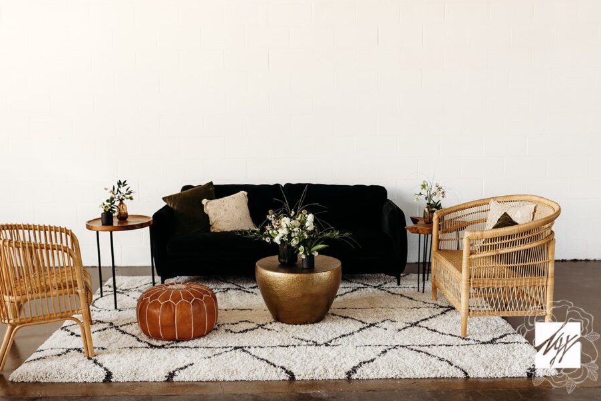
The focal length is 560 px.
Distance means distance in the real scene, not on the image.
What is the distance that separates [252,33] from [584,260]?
13.4 ft

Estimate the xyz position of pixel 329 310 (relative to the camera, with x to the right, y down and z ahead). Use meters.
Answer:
(0.21, 0.80, 4.14)

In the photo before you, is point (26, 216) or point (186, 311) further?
point (26, 216)

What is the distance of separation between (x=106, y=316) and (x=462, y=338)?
2504mm

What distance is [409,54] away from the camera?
554cm

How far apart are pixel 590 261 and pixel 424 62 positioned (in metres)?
2.65

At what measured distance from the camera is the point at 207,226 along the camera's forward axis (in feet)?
16.6

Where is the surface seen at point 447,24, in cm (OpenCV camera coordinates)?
(144, -172, 551)

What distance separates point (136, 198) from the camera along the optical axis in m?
5.65

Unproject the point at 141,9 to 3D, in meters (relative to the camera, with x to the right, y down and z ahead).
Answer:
(-1.55, -1.86, 5.41)

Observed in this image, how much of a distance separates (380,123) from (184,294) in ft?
9.49

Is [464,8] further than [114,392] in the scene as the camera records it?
Yes

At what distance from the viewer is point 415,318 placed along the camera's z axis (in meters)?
4.02

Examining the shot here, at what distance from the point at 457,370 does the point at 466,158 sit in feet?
9.68

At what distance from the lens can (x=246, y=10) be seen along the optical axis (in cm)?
544

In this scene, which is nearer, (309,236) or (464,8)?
(309,236)

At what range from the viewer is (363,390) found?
299 centimetres

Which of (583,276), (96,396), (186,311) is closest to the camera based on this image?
(96,396)

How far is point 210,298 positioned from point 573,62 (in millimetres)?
4298

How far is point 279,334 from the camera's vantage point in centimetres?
370

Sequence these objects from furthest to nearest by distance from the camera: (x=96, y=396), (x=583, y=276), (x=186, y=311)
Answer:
(x=583, y=276)
(x=186, y=311)
(x=96, y=396)

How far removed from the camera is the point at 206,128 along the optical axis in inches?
221

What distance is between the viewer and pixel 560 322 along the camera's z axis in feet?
12.9
